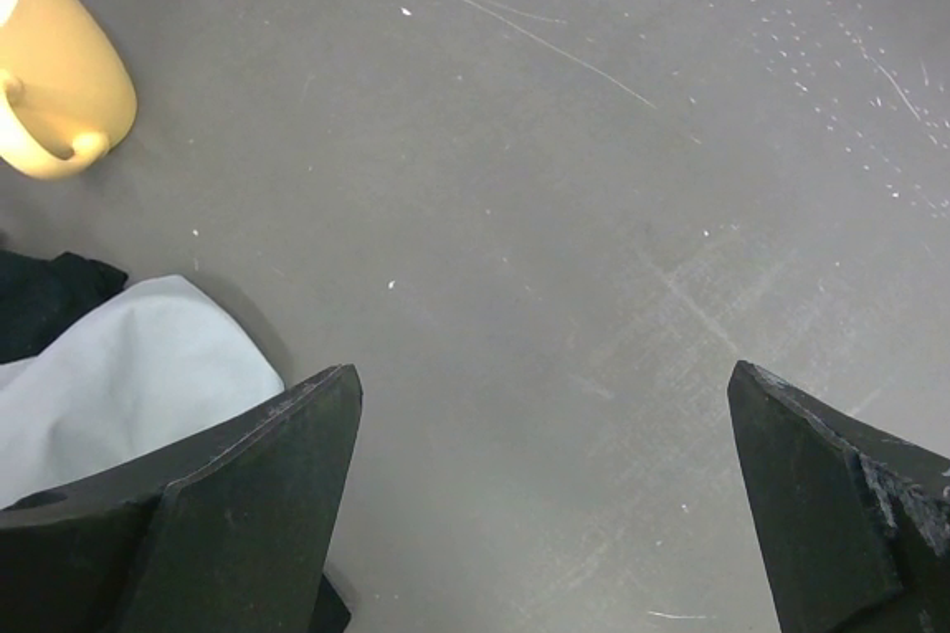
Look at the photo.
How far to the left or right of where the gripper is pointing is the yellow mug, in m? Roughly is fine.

0.21 to the left

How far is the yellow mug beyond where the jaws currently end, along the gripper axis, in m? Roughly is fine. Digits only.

0.17

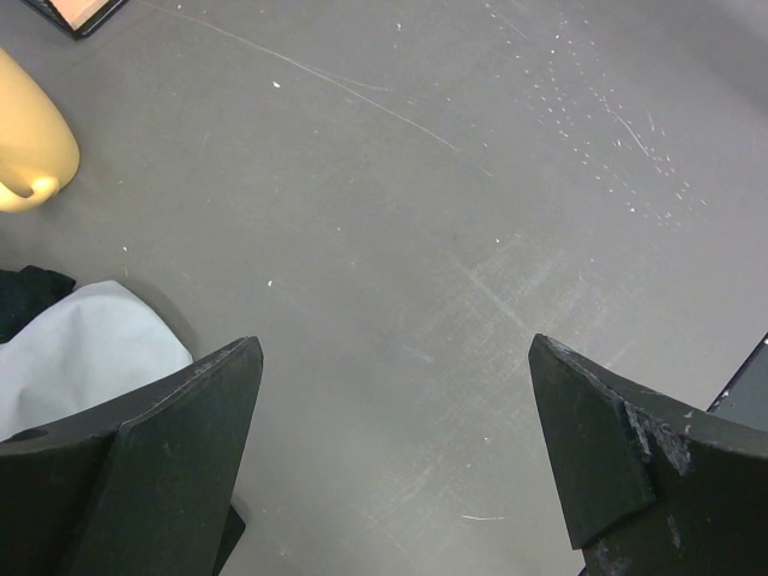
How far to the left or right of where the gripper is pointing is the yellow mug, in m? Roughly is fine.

0.22 to the left

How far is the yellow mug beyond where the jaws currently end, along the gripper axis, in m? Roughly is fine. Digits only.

0.17

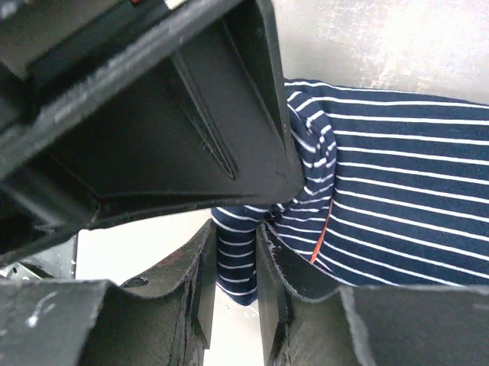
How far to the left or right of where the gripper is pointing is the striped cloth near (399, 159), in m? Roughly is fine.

0.07 to the right

